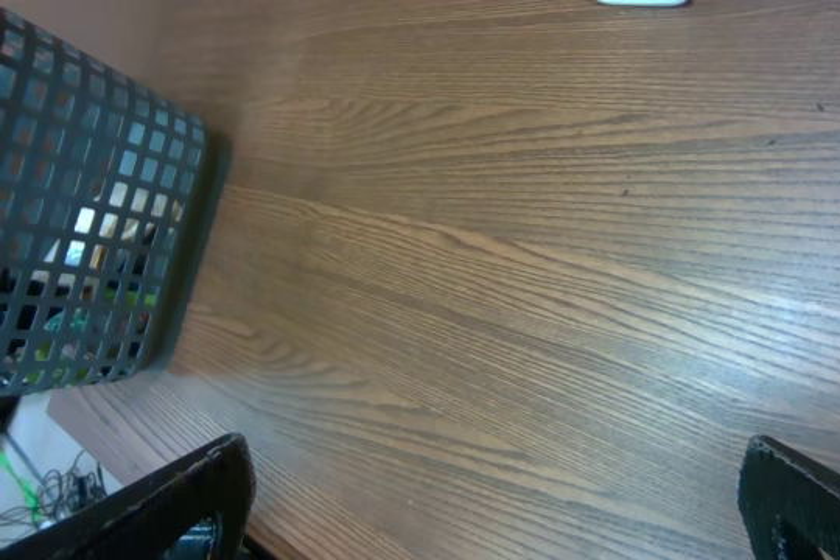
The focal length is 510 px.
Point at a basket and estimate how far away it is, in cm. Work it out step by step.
Position in the image: (112, 161)
Edge pixels: (114, 70), (114, 380)
Apparent size = 380 - 70 = 310 px
Physical size ~ 35.4 cm
Depth = focal length * physical size / apparent size = 510 * 35.4 / 310 = 58.2 cm
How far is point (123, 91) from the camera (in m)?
0.549
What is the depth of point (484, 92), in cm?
48.2
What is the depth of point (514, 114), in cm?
46.1
